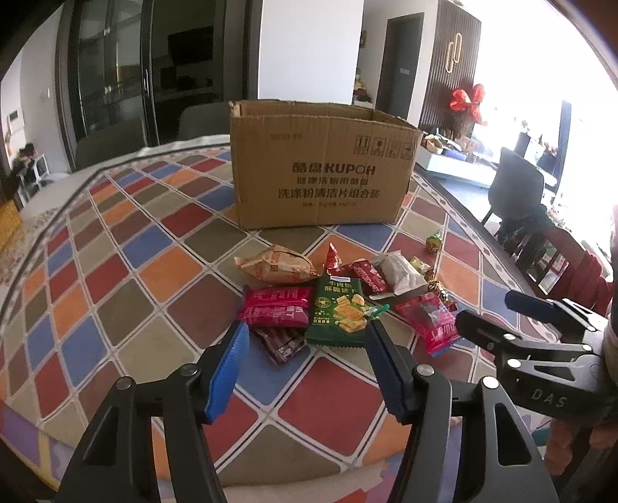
Input: Would a photo of the cardboard box at (308,163) taken from the same distance as one of the tan packet at (277,264) show it smaller?
Output: no
Input: Centered and lined up on top of the green cracker bag at (338,315), would the cardboard box at (308,163) extend past both ends of it?
Output: yes
